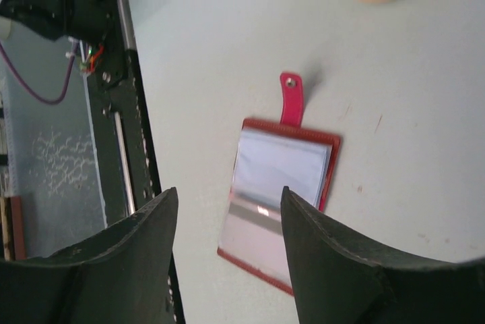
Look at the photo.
**Question:** Tell me how far the end effector's fingertips are from the card holder near (287, 153). Roughly is fine.
**Answer:** 143 mm.

